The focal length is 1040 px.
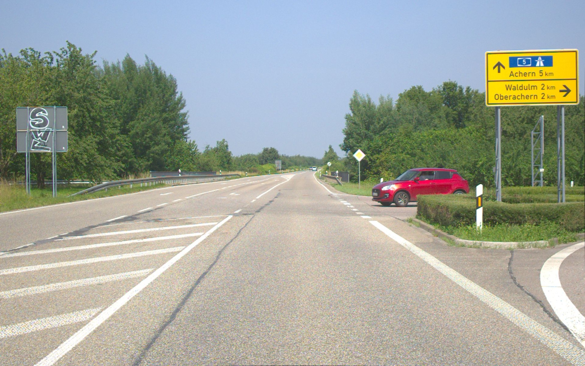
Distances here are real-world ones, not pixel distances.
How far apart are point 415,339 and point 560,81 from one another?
55.8ft

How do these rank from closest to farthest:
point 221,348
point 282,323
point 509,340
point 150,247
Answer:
point 221,348 → point 509,340 → point 282,323 → point 150,247

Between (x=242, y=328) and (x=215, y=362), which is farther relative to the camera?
(x=242, y=328)

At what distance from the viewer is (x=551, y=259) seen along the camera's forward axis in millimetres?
17359

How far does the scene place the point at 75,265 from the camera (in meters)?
16.0

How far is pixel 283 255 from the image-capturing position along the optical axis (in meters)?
18.0

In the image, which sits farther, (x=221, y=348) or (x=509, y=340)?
(x=509, y=340)

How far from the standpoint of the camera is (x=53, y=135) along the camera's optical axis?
50.0 m

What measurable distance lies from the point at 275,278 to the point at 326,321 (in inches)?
155

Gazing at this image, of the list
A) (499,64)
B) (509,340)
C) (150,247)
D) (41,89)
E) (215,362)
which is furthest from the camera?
(41,89)

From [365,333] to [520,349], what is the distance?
1423 millimetres

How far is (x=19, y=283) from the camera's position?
13.5 m

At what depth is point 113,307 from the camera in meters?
11.3

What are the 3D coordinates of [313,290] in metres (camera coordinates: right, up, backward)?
(0.29, -1.36, -12.92)

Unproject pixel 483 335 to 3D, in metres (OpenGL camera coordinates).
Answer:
(1.78, -1.42, -9.60)

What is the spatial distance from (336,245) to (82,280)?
7.38 metres

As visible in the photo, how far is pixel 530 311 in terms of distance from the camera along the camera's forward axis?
11.1 meters

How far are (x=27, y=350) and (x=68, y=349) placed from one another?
0.33 metres

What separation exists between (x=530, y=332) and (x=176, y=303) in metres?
3.91

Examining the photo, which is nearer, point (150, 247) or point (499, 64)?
point (150, 247)

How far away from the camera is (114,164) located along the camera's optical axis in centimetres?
7291

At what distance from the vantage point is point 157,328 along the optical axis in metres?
9.76

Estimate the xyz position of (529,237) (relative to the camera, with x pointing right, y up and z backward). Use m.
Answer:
(4.55, -1.10, -19.86)
